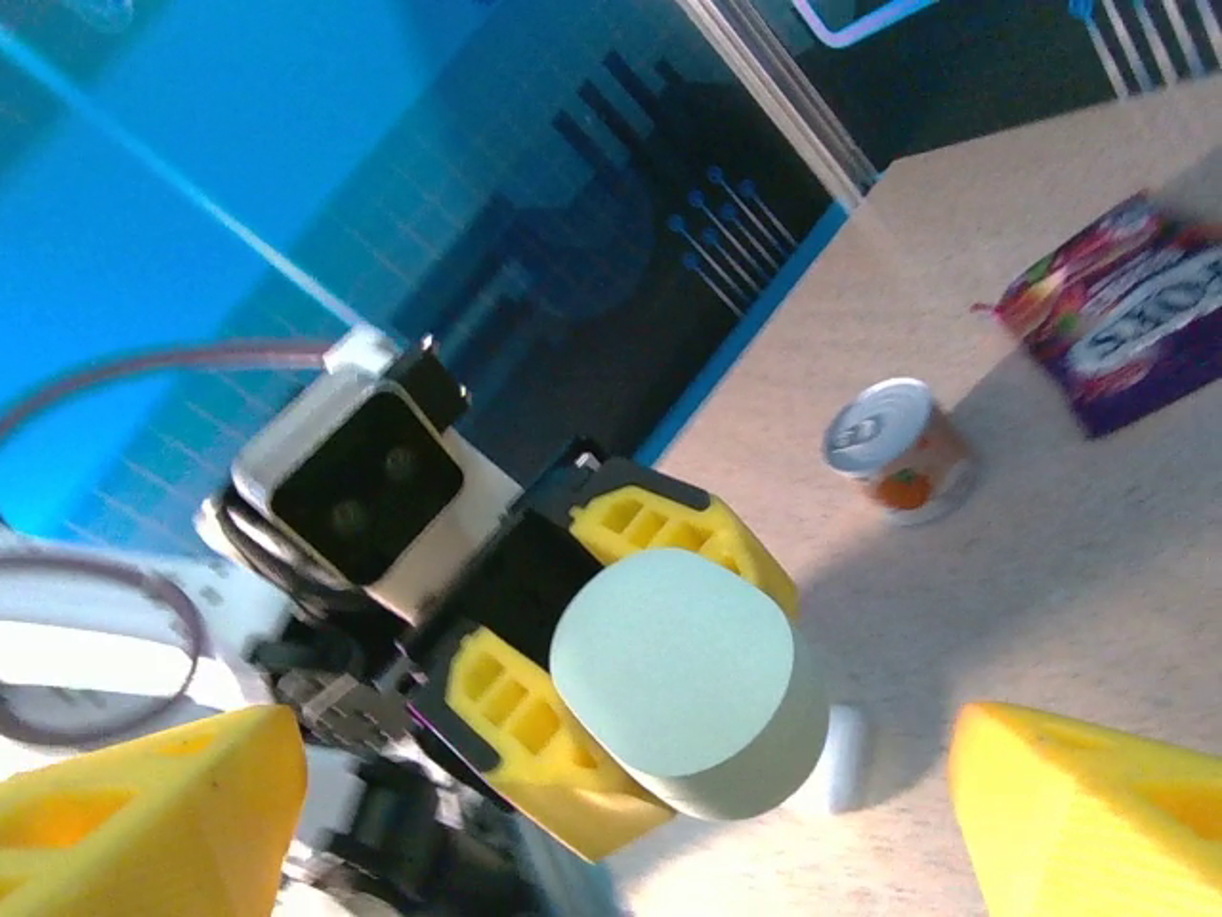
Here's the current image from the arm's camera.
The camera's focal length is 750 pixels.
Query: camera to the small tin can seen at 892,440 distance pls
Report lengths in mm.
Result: About 448 mm.
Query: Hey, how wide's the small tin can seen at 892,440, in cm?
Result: About 9.2 cm.
